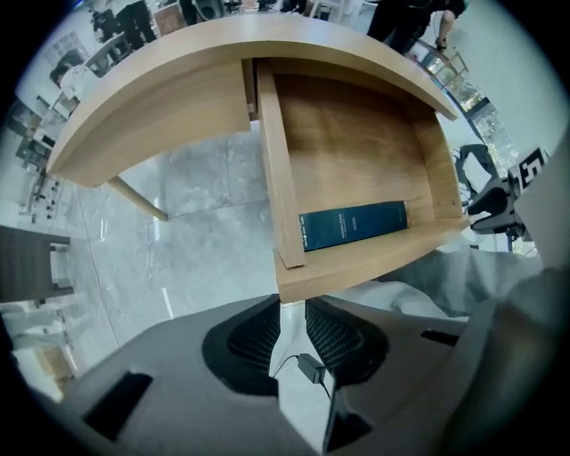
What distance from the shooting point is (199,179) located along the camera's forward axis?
456mm

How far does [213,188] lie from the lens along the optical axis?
1.515 feet

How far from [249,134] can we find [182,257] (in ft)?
1.856

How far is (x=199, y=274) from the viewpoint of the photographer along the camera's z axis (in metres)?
0.424

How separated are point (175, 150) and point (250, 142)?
1.170 feet

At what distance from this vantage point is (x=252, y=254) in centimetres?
46.0

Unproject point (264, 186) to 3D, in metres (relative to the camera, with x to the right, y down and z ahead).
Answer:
(-0.092, -0.156, 0.489)

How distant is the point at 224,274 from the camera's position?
1.438ft

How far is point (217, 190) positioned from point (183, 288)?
394 millimetres

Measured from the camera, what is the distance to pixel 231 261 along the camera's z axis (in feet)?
1.466

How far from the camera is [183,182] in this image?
0.446 metres

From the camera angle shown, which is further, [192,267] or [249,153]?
[249,153]

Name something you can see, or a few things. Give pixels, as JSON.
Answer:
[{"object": "dark blue book", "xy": [354, 224]}]

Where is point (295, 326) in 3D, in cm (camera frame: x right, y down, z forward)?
(2.0, 36.5, 43.7)

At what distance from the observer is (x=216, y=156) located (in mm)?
474

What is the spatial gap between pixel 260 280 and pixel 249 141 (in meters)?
0.557
